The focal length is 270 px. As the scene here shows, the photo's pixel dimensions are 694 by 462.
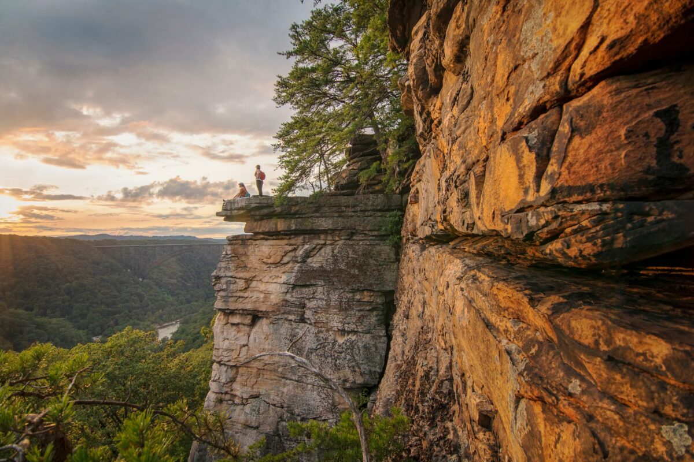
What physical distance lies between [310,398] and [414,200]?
8.44m

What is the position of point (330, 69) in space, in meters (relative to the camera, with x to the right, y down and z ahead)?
(-0.61, -5.97, 10.04)

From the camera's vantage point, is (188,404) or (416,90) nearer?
(416,90)

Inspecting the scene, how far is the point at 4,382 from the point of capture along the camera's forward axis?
2.27 m

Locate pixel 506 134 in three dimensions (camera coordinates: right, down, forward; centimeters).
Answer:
(157, -96, 269)

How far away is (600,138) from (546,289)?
3.92 ft

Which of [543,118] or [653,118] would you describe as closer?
[653,118]

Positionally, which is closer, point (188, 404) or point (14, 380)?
point (14, 380)

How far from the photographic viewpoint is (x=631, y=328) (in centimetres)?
154

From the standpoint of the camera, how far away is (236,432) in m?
11.1

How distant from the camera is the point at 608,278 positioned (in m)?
2.21

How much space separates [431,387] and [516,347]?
267 centimetres

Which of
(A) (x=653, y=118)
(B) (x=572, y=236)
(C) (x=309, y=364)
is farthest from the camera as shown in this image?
(C) (x=309, y=364)

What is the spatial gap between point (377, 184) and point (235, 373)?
10087 millimetres

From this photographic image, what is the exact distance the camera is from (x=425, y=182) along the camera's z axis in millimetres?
6359

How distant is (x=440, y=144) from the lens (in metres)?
4.93

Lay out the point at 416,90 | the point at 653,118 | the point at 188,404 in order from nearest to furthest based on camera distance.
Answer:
the point at 653,118, the point at 416,90, the point at 188,404

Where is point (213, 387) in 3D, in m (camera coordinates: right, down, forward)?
(-5.88, 6.89, 11.96)

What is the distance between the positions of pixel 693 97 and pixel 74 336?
47.9 metres

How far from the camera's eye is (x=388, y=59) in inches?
291

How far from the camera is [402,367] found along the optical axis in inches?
245

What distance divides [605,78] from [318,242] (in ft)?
32.3

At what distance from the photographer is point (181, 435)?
270cm
